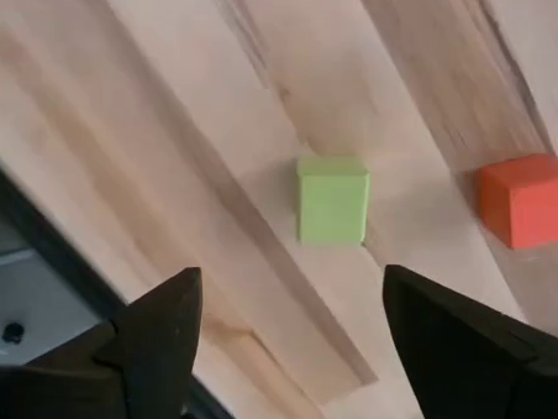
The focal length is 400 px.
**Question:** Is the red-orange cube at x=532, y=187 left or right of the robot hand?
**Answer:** Right.

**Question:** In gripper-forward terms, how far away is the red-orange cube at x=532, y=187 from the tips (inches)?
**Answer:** About 2.3 inches, forward only.

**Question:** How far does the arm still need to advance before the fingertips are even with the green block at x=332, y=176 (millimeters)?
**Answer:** About 60 millimeters, forward only.

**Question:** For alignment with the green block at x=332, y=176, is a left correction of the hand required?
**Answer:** no

